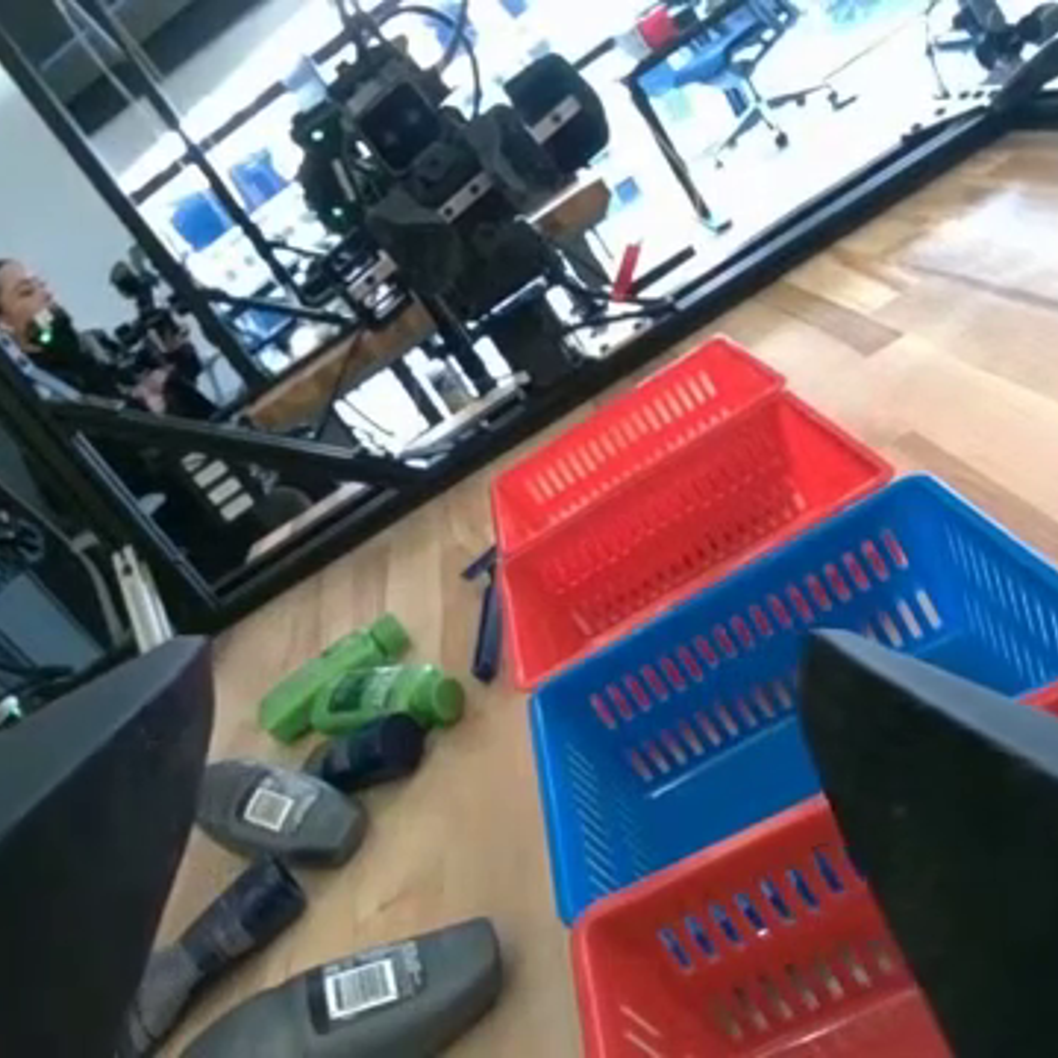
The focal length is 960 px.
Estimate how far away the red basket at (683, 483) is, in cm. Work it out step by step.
Physical size ≈ 15.1 cm
Edge pixels: (500, 583), (806, 407)
Apparent size = √((806 - 500)² + (583 - 407)²) = 353 px
Distance from the camera = focal length · physical size / apparent size = 960 · 15.1 / 353 = 41.1 cm
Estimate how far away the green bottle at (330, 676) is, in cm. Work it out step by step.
Physical size ≈ 9.8 cm
Edge pixels: (265, 730), (397, 622)
Apparent size = √((397 - 265)² + (730 - 622)²) = 171 px
Distance from the camera = focal length · physical size / apparent size = 960 · 9.8 / 171 = 55.0 cm
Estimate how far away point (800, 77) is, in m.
4.061
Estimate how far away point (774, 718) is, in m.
0.337
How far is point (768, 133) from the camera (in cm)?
412.0
